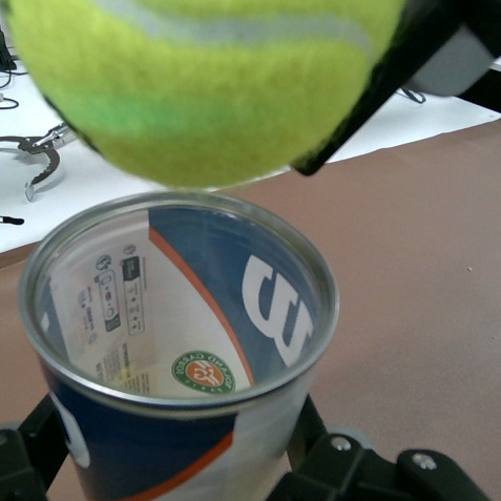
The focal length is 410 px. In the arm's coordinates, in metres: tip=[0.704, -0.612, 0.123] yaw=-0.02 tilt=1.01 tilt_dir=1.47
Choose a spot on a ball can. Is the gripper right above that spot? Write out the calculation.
Ball can: pixel (184, 347)
Going straight down, the gripper lands at: (181, 410)
Gap right in the image ≈ 0.000 m
Gap up in the image ≈ 0.020 m
Image right, in the arm's axes = (cos(yaw), sin(yaw)) = (cos(-0.02), sin(-0.02)) = (1.000, -0.020)
Image up, in the arm's axes = (-sin(yaw), cos(yaw)) = (0.020, 1.000)
Move = gap right × image right + gap up × image up = 0.000 × (1.000, -0.020) + 0.020 × (0.020, 1.000) = (0.000, 0.020) m
Goal = tip + move = (0.704, -0.612) + (0.000, 0.020) = (0.704, -0.592) m
Length of the move = √(0.000² + 0.020²) = 0.02000 m
Lined up (within 0.02 m)? 0.02000 ≥ 0.02, so no
